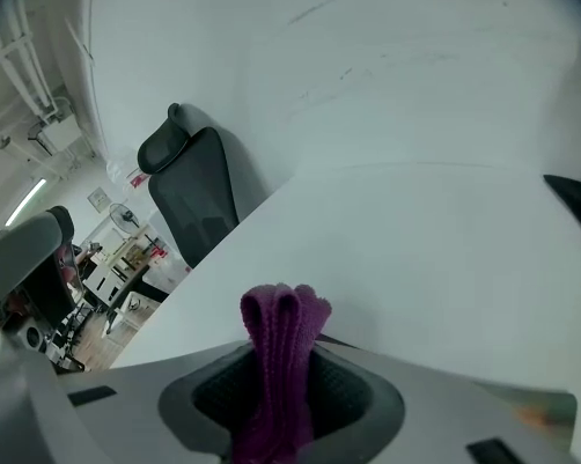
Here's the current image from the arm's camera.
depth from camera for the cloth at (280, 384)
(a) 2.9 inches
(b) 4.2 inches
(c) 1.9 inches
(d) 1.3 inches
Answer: a
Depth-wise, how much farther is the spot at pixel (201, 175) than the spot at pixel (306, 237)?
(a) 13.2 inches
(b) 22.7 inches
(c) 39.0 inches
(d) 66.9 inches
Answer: a
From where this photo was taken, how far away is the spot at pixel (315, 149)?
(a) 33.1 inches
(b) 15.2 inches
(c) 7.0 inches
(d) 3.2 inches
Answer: b
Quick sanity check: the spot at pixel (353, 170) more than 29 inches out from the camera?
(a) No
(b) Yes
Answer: a
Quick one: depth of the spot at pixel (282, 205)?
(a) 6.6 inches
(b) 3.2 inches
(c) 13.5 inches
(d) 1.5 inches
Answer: c
